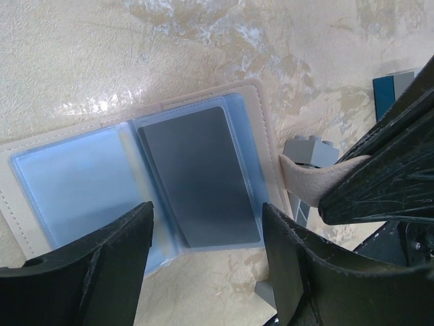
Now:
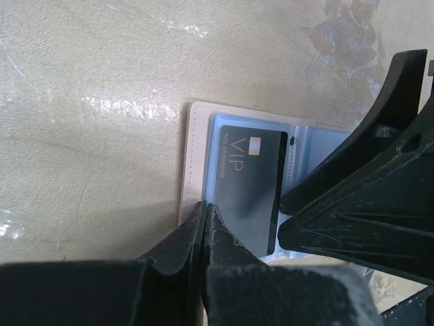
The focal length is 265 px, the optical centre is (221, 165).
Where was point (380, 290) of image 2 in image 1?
[335, 238]
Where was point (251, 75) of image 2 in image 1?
[60, 87]
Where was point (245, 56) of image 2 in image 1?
[38, 68]
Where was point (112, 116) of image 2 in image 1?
out of view
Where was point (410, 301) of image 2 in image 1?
[377, 234]
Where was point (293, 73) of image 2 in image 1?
[121, 62]
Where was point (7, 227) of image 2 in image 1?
out of view
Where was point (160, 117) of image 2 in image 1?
out of view
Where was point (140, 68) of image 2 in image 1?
out of view
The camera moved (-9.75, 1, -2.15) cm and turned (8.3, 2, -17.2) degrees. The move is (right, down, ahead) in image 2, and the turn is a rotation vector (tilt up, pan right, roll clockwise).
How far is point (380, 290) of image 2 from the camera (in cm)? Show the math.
In image 1: (335, 238)
Lens distortion: small
Without the rotation = (335, 238) rotated by (-8.3, -2, 17.2) degrees = (297, 311)
Parallax in x = 297 - 380 = -83 px
Pixels from centre = 297 - 221 = 76 px
Depth = (focal length · move right - pixels from centre · move ahead) / parallax = (265 · (-9.75) - 76 · (-2.15)) / (-83) = (-2583.75 - (-163.4)) / (-83) = -2420.35 / (-83) = 29.2 cm
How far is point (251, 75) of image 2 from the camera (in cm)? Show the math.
In image 1: (60, 87)
Lens distortion: small
Without the rotation = (60, 87) rotated by (-8.3, -2, 17.2) degrees = (79, 82)
Parallax in x = 79 - 251 = -172 px
Pixels from centre = 79 - 221 = -142 px
Depth = (focal length · move right - pixels from centre · move ahead) / parallax = (265 · (-9.75) - (-142) · (-2.15)) / (-172) = (-2583.75 - 305.3) / (-172) = -2889.05 / (-172) = 16.8 cm
